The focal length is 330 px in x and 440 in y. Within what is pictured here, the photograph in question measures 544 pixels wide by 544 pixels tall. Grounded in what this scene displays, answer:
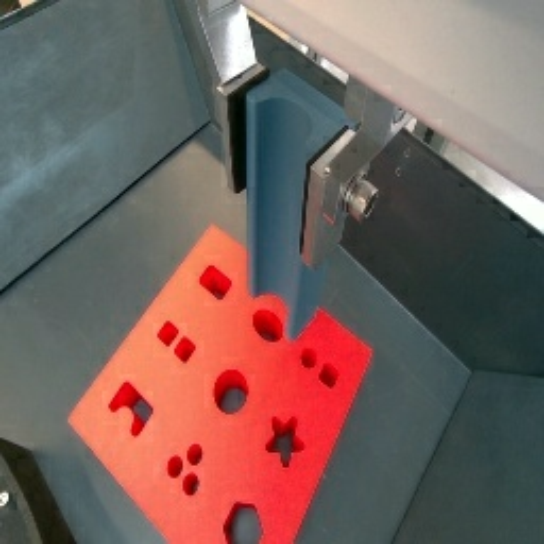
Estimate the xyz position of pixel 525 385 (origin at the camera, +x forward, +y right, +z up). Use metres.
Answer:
(0.354, 0.281, -0.092)

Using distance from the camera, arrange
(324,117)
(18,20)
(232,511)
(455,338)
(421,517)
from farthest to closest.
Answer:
1. (18,20)
2. (455,338)
3. (421,517)
4. (232,511)
5. (324,117)

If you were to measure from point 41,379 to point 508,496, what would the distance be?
1.653ft

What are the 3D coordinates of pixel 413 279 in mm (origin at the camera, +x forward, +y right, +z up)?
(419, 187, -7)

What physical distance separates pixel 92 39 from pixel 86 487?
45.0 cm

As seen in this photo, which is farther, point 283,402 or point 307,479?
point 283,402

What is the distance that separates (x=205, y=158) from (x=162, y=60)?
13.4 centimetres

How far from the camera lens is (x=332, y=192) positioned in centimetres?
11.1

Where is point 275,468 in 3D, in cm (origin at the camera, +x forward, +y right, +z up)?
(31.7, 0.9, -14.2)

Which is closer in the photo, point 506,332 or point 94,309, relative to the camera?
point 506,332

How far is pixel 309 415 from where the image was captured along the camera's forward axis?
0.337 m

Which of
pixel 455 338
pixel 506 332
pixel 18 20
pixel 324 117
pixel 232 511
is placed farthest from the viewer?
pixel 18 20

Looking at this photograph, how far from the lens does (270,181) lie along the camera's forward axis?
0.156m

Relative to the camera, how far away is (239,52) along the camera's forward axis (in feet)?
0.432

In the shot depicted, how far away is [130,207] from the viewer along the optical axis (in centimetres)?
50.0

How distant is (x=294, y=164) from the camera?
0.146 meters

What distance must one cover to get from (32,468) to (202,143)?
405 millimetres

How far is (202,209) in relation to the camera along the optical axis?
0.501 metres

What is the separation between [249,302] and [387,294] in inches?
7.72

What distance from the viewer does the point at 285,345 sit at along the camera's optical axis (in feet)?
1.201

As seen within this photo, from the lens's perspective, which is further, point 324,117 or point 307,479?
point 307,479

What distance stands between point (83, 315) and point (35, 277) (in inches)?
3.52

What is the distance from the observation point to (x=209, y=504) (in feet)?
0.994
